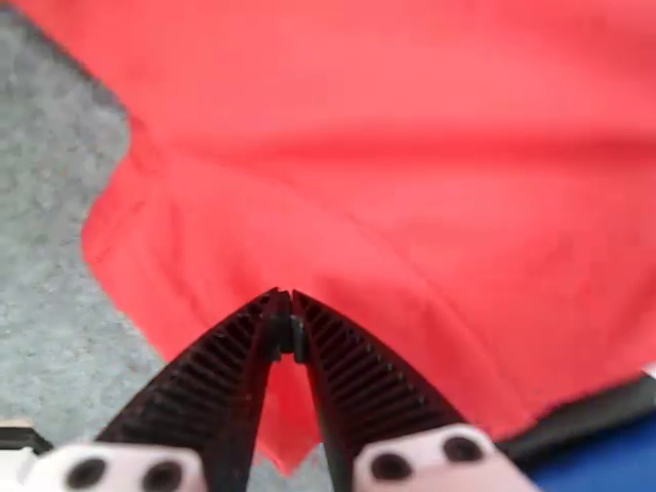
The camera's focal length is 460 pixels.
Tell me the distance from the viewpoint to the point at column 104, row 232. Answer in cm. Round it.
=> Approx. 15 centimetres.
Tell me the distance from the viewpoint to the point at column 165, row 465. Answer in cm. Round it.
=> Approx. 7 centimetres.
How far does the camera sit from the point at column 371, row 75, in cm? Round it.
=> Approx. 13 centimetres.
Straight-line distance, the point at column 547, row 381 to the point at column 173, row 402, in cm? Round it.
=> Approx. 14 centimetres.
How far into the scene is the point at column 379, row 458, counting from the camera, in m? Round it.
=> Approx. 0.08 metres.
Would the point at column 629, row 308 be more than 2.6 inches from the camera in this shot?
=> Yes.
